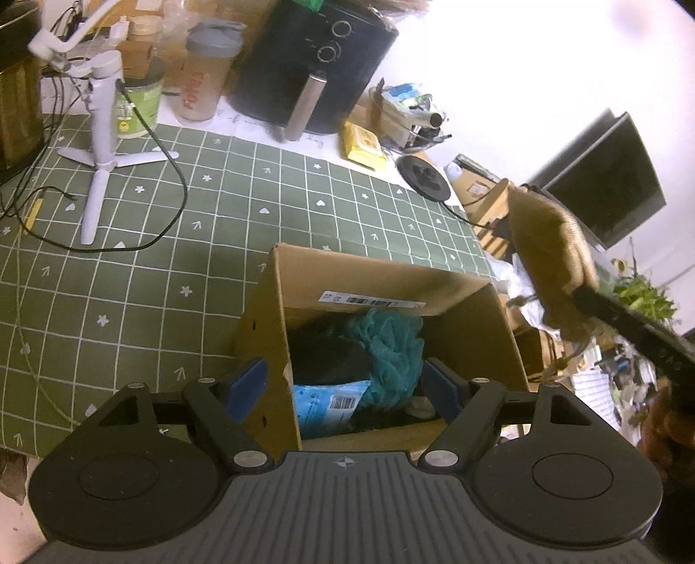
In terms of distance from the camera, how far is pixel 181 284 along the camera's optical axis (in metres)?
0.350

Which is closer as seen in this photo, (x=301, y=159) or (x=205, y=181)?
(x=205, y=181)

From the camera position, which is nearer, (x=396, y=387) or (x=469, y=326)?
(x=396, y=387)

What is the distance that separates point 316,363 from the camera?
0.273 metres

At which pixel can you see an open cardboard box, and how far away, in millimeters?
[360,277], 293 millimeters

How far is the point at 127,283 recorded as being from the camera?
315 mm

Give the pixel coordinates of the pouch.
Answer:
(552, 256)

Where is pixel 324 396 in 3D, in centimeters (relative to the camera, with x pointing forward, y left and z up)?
(25.8, 1.7, -8.9)

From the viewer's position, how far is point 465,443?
0.064 metres

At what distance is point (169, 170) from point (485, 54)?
943 millimetres

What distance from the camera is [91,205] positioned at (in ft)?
1.015

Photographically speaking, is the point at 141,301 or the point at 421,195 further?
the point at 421,195

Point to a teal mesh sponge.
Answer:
[386,342]

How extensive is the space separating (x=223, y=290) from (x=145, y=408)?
31.6 centimetres

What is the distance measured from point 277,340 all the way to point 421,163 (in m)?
0.704

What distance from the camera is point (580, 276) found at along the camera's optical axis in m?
0.200

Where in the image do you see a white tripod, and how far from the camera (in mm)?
(98, 143), 289 mm

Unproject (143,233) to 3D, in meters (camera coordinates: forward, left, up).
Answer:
(0.352, 0.258, 0.072)

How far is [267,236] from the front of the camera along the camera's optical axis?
44.4cm

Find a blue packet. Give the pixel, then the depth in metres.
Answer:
(326, 405), 0.263 metres

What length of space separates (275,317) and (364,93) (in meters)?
0.725

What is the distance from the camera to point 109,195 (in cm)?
34.6
